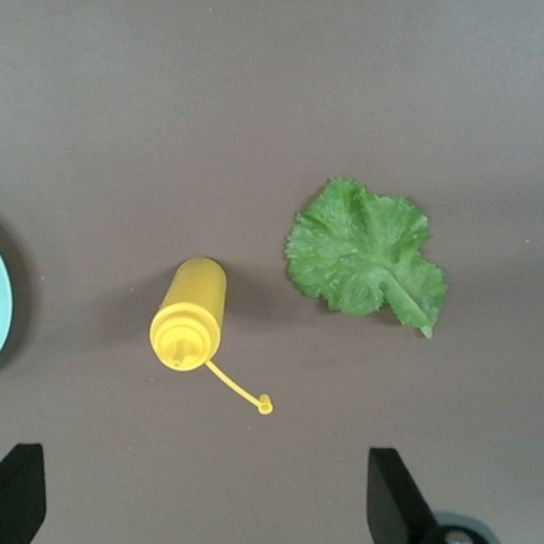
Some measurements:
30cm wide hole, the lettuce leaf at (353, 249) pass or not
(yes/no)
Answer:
Yes
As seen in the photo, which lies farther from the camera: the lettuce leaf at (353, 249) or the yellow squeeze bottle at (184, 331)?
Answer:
The lettuce leaf
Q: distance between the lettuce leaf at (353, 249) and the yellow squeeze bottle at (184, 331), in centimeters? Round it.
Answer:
20cm
